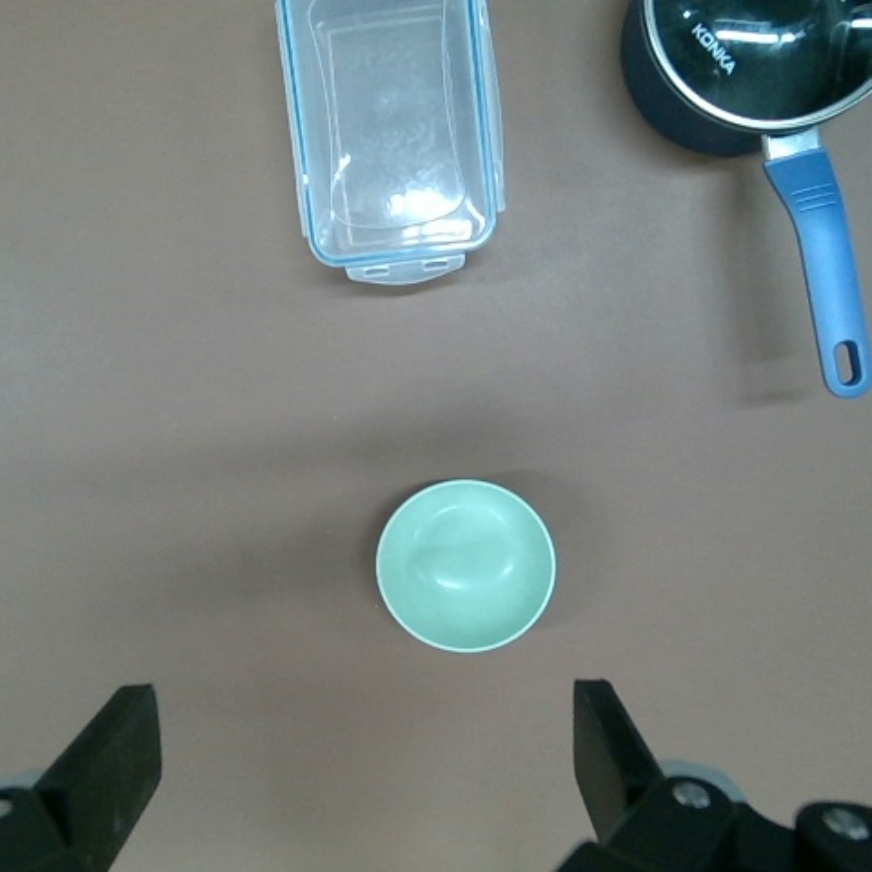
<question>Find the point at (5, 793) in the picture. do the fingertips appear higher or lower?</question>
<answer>higher</answer>
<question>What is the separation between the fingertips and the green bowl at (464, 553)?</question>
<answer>0.416 meters</answer>
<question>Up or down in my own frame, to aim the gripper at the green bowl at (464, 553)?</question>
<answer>down</answer>
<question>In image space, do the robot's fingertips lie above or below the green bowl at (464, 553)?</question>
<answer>below</answer>
